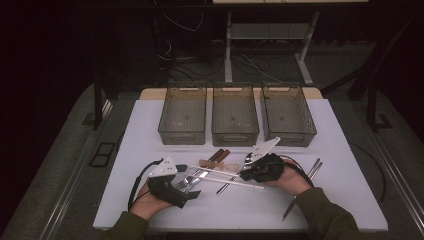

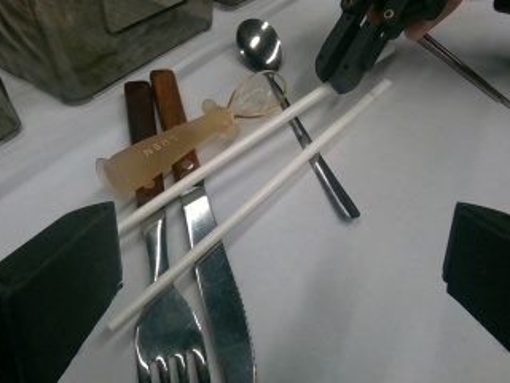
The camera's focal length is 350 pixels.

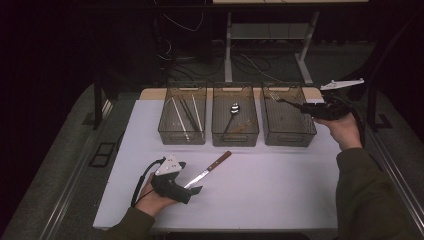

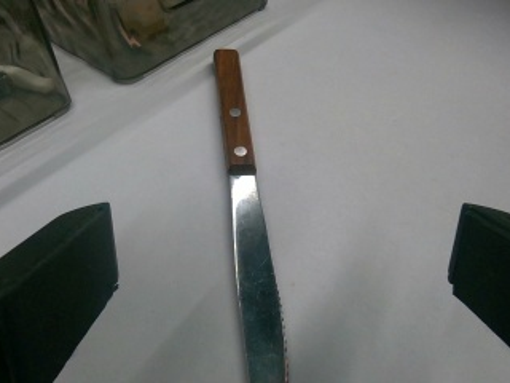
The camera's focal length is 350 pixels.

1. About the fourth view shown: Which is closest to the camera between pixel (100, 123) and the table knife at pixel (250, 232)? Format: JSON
{"result": "table knife at pixel (250, 232)"}
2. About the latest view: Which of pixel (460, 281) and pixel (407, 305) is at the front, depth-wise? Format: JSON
{"result": "pixel (460, 281)"}
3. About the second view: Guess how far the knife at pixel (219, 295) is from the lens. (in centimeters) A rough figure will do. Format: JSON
{"result_cm": 14}
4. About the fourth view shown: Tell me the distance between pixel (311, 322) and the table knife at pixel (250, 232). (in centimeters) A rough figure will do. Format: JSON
{"result_cm": 4}
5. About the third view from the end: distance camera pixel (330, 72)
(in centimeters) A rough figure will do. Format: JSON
{"result_cm": 22}
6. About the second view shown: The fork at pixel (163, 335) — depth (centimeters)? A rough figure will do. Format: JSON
{"result_cm": 13}
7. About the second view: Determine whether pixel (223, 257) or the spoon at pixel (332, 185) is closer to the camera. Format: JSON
{"result": "pixel (223, 257)"}
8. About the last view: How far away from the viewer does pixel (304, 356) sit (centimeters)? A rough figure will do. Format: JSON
{"result_cm": 12}
